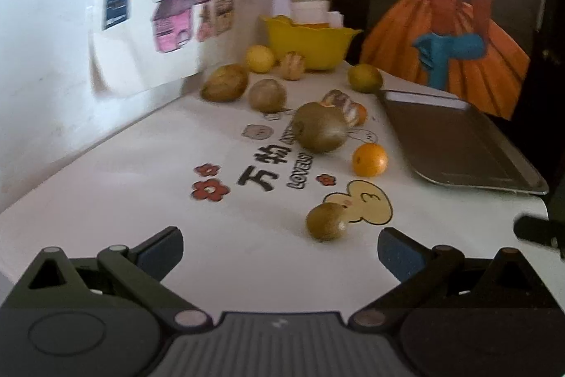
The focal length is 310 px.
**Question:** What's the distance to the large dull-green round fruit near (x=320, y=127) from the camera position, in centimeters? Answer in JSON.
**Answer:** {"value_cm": 29.9}

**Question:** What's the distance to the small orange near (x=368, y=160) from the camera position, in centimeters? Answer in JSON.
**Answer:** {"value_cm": 28.1}

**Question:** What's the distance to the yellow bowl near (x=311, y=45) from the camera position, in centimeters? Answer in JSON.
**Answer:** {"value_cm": 57.8}

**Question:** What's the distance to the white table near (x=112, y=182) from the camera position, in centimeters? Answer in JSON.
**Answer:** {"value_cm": 23.1}

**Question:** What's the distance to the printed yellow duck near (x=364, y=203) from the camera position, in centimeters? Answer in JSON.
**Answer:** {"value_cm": 25.5}

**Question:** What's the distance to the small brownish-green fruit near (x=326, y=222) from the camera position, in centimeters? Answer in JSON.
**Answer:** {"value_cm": 20.2}

